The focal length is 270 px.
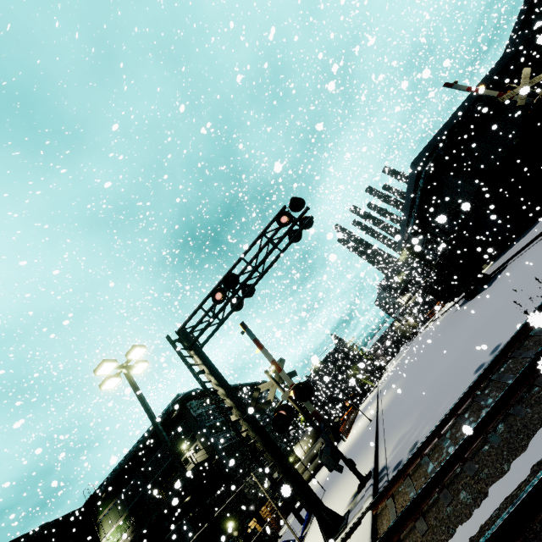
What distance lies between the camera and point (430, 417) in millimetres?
9430

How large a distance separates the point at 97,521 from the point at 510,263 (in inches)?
1786

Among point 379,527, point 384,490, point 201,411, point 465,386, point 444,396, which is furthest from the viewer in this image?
point 201,411

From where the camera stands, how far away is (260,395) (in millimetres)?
45156

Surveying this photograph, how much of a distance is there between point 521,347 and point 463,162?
77.3 ft

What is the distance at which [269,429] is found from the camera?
3769 cm

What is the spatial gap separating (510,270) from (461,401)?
15.6m

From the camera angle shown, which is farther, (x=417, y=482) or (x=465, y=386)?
(x=465, y=386)

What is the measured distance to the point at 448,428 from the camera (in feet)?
23.0

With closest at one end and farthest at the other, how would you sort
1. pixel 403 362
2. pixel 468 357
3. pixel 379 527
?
pixel 379 527, pixel 468 357, pixel 403 362

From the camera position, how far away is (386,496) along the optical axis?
267 inches

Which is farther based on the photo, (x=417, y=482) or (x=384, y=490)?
(x=384, y=490)

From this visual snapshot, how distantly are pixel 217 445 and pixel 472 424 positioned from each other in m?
26.9

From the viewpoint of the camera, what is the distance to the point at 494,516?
366 centimetres

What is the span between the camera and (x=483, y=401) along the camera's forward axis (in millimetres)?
6336

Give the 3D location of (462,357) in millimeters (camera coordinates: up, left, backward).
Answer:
(-3751, -8289, -11711)

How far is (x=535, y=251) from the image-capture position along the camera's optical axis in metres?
14.9

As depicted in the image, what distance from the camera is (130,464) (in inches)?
1085

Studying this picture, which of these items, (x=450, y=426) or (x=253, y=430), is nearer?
(x=450, y=426)

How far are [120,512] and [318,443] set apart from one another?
21.9 meters

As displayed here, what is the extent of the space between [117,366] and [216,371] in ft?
15.5

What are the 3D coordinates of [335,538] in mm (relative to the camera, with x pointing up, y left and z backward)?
(-7491, -1816, -7598)

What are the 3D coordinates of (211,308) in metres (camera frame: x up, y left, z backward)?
(-1.72, 2.73, -12.38)
